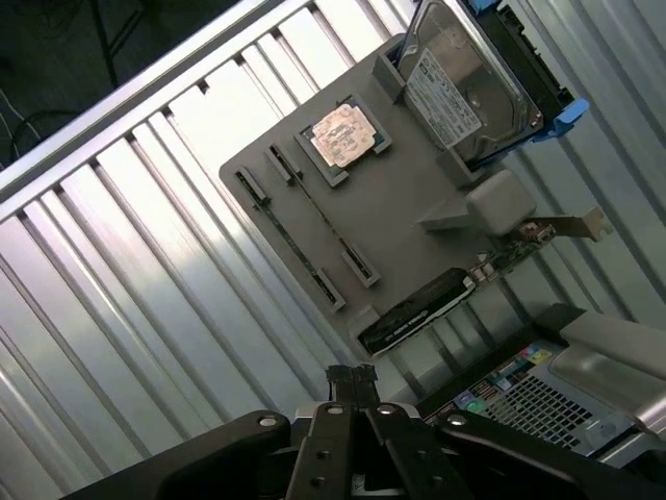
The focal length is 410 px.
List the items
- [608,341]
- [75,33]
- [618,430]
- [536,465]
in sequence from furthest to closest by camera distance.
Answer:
[75,33] → [608,341] → [618,430] → [536,465]

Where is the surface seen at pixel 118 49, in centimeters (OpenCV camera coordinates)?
(-59.2, -56.9, 112.2)

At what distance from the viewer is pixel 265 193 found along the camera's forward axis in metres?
0.359

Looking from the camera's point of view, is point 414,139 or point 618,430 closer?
point 618,430

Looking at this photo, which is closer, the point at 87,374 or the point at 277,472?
the point at 277,472

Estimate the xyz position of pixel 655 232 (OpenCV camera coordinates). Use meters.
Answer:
(0.300, -0.021, 0.376)

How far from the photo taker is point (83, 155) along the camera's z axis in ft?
1.191

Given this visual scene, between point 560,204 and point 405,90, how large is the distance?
0.179 m

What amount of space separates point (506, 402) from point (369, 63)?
0.301 metres

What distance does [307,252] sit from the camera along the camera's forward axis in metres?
0.360

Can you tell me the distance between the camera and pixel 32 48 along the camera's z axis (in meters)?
1.173

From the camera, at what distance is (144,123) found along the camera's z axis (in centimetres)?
36.5

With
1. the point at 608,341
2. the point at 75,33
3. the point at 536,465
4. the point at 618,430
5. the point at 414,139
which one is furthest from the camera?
the point at 75,33

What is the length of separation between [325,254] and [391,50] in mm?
174

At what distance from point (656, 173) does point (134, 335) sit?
1.645 feet

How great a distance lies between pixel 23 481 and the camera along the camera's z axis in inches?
14.67

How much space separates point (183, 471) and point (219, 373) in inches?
12.01

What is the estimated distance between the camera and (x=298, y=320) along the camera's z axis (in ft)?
1.218

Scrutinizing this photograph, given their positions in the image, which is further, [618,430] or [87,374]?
[87,374]

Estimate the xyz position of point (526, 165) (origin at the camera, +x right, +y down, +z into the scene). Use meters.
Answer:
(0.177, -0.082, 0.372)

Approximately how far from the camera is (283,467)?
9.8 cm

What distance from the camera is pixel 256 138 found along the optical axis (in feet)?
1.198

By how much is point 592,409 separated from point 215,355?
11.49 inches
